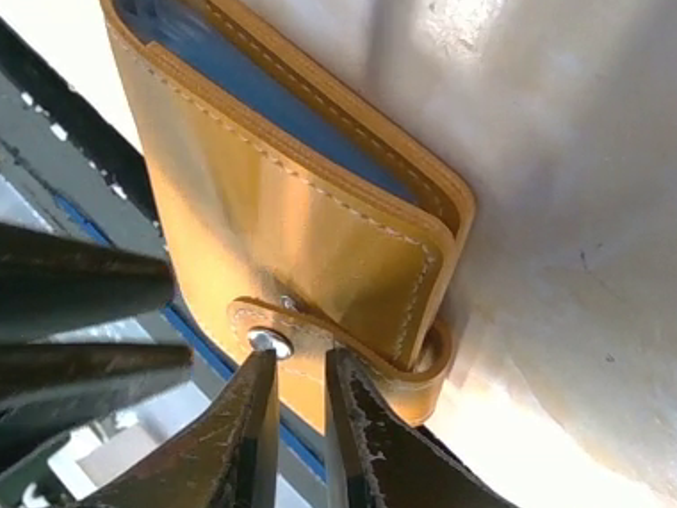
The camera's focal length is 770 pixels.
Out of the spot at pixel <173, 261> and the spot at pixel <97, 214>, which one is the farther away?
(A) the spot at pixel <97, 214>
(B) the spot at pixel <173, 261>
Answer:
(A) the spot at pixel <97, 214>
How far is it from the spot at pixel <667, 102> over to the spot at pixel <262, 31>?
(A) 10.5 cm
(B) 6.6 cm
(C) 2.7 cm
(D) 4.2 cm
Answer:
(B) 6.6 cm
Depth to the spot at pixel <567, 207>, please.
(A) 32.6 cm
(B) 9.9 cm
(C) 14.7 cm
(D) 21.9 cm
Answer:
(B) 9.9 cm
Can you tell me which is farther away, the spot at pixel <670, 378> or the spot at pixel <300, 376>?
(A) the spot at pixel <670, 378>
(B) the spot at pixel <300, 376>
Answer:
(B) the spot at pixel <300, 376>
